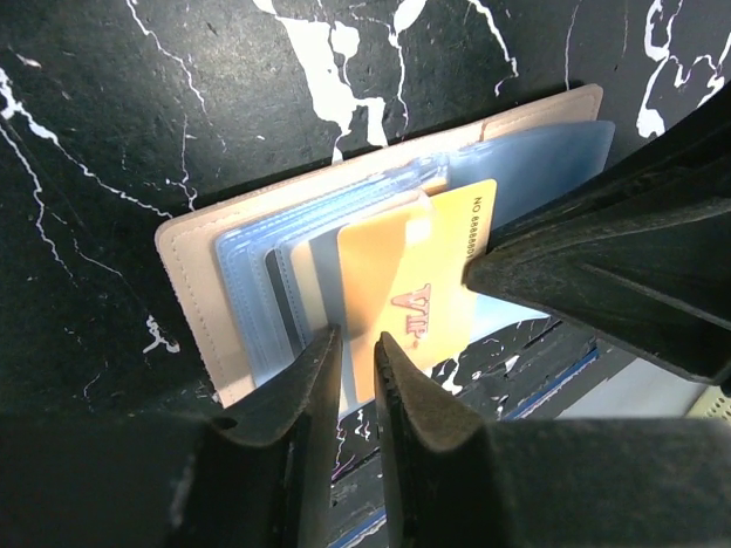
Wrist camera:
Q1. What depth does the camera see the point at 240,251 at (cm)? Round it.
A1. Its depth is about 12 cm.

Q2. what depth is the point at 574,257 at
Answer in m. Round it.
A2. Depth: 0.14 m.

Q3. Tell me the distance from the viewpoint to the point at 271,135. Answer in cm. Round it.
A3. 11 cm, roughly.

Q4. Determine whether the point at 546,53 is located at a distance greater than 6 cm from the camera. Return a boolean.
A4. True

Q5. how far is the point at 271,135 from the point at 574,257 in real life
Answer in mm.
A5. My estimate is 94 mm.

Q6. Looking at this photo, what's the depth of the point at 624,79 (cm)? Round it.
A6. Depth: 18 cm.

